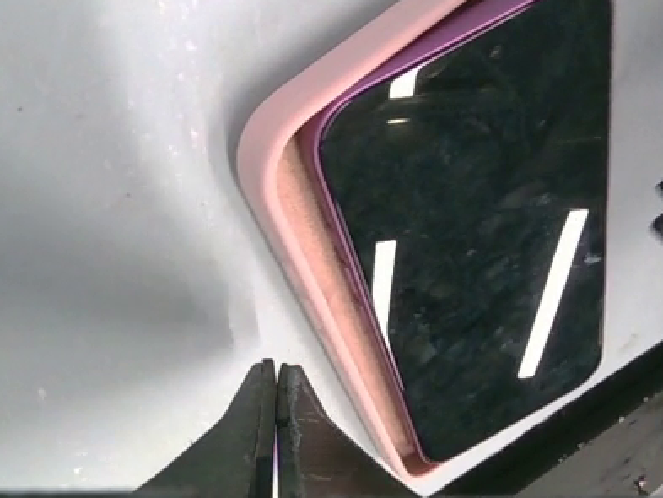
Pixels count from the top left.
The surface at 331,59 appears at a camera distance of 0.128 m.
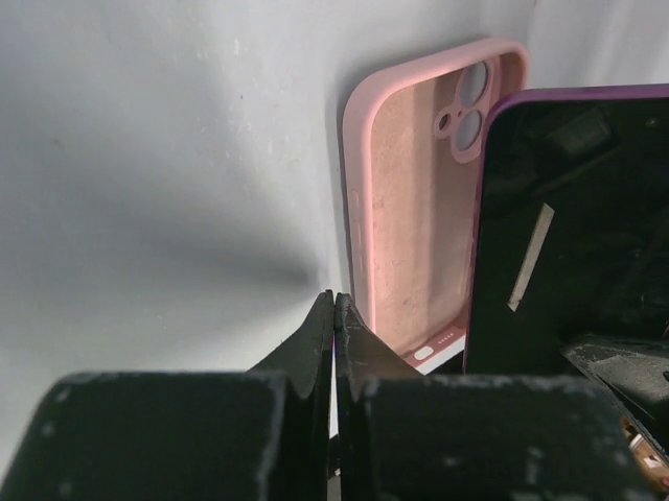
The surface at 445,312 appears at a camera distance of 0.224 m.
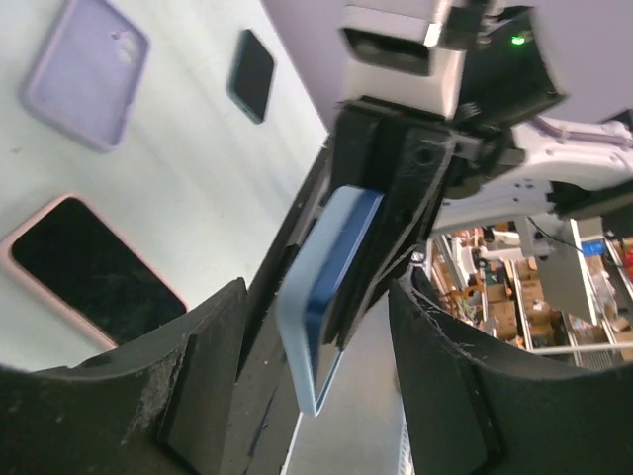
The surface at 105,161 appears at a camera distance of 0.338 m.
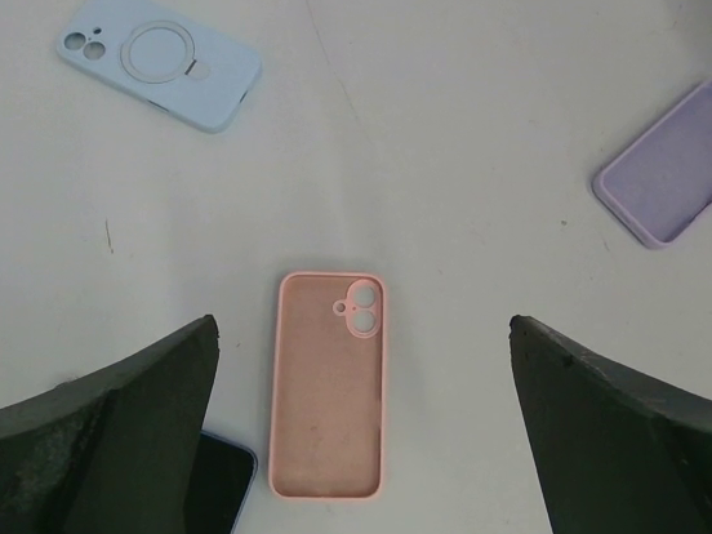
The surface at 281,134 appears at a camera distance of 0.387 m.
